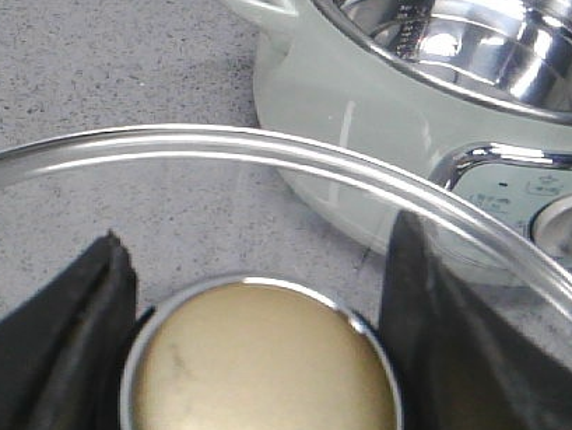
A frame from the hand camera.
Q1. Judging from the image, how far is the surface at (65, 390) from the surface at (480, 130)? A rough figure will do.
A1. Measured point to point, the surface at (65, 390) and the surface at (480, 130) are 9 inches apart.

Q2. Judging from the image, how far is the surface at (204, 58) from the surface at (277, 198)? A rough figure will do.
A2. Measured point to point, the surface at (204, 58) and the surface at (277, 198) are 5 inches apart.

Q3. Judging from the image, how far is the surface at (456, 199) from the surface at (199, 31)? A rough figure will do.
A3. Measured point to point, the surface at (456, 199) and the surface at (199, 31) are 13 inches apart.

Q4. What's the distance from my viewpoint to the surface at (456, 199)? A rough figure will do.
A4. The distance between the lens and the surface at (456, 199) is 7 inches.

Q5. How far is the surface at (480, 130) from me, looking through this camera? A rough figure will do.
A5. The surface at (480, 130) sits 11 inches from the camera.

